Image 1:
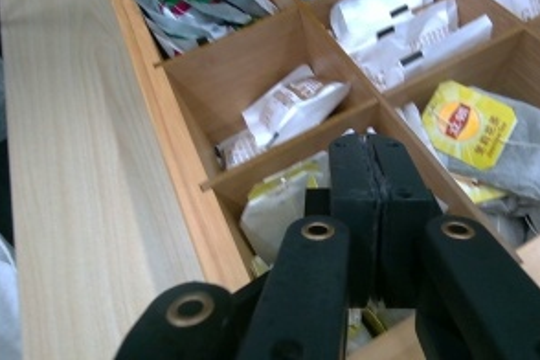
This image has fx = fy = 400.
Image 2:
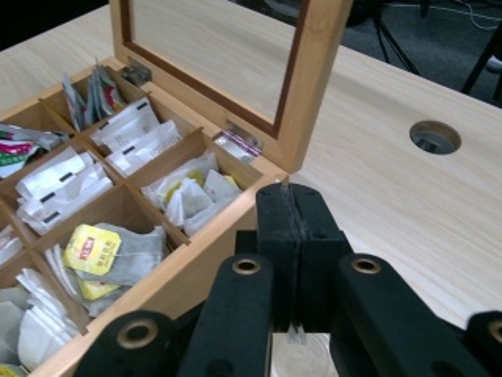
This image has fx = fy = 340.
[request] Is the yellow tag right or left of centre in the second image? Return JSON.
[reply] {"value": "left"}
